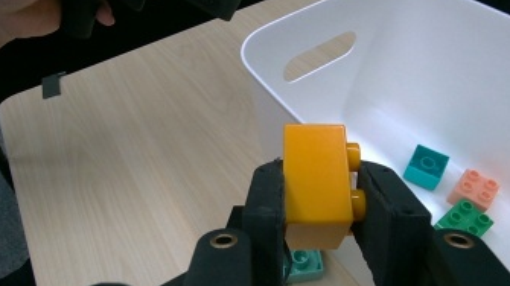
For the teal brick at column 427, row 166, the width is 3cm.
Of the green brick at column 463, row 216 and the teal brick at column 427, row 166, the one nearer the lens is the green brick.
For the orange brick at column 315, row 184 versus the pink brick at column 478, row 189, the deeper object is the pink brick.
The estimated distance from the pink brick at column 478, row 189 to the teal brick at column 427, row 166 is 5cm.
